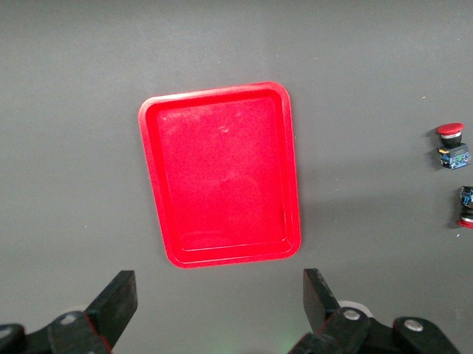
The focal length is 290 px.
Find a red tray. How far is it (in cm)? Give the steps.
Location: (222, 173)
Edges: (211, 89), (236, 263)
Size in the image = sqrt((236 - 211)**2 + (263 - 89)**2) = 176 px
Physical size ~ 33.3 cm
Distance from the camera = focal length * physical size / size in the image = 290 * 33.3 / 176 = 54.9 cm
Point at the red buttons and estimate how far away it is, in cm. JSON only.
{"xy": [451, 144], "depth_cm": 50.5}
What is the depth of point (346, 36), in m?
0.49
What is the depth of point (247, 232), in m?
0.58
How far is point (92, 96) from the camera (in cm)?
51.6
